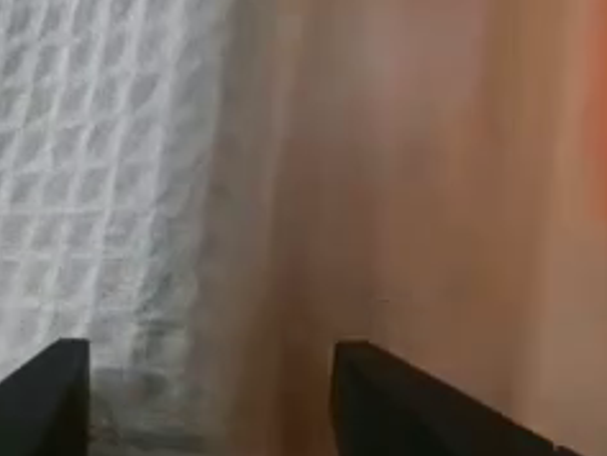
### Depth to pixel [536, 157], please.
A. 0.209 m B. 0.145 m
B. 0.145 m

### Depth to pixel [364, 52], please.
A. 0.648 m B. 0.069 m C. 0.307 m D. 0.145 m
D. 0.145 m

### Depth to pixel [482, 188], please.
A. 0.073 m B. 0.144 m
B. 0.144 m

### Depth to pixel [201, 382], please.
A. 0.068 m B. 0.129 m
B. 0.129 m

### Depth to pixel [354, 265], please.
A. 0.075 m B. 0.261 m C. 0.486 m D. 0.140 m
D. 0.140 m

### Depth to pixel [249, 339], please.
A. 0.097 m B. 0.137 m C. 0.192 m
B. 0.137 m

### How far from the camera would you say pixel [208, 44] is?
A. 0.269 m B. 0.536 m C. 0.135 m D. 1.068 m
C. 0.135 m

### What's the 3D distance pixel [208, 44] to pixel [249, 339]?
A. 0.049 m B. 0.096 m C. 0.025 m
A. 0.049 m

